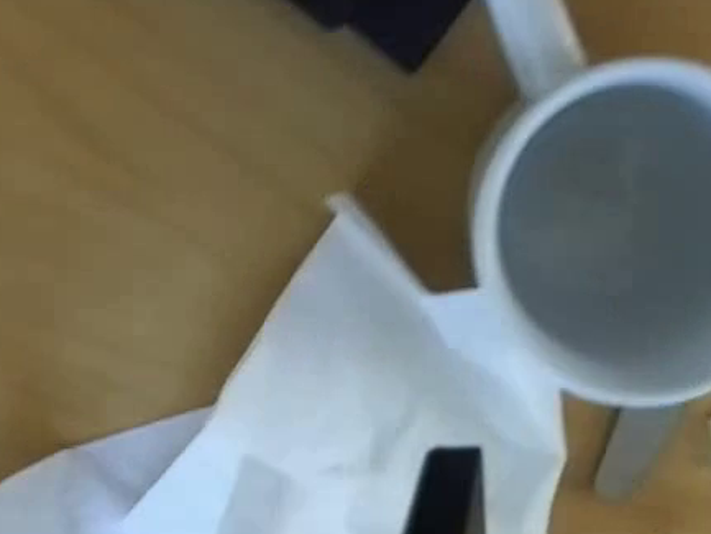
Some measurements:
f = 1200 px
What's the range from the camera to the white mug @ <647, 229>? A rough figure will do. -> 33 centimeters
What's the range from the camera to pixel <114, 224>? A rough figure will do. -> 38 centimeters
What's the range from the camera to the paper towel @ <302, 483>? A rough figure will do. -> 38 centimeters
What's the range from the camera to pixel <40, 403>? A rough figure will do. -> 39 centimeters
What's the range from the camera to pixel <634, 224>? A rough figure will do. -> 33 centimeters
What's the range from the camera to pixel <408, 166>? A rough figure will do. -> 38 centimeters
